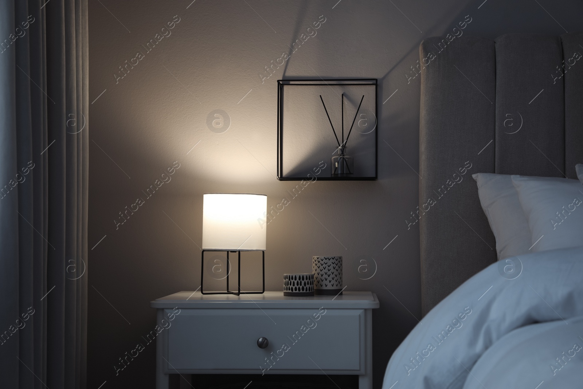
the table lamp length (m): 0.25
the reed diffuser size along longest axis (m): 0.22
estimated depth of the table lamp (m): 1.75
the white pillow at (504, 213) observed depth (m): 1.64
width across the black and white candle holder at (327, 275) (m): 0.07
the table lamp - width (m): 0.16
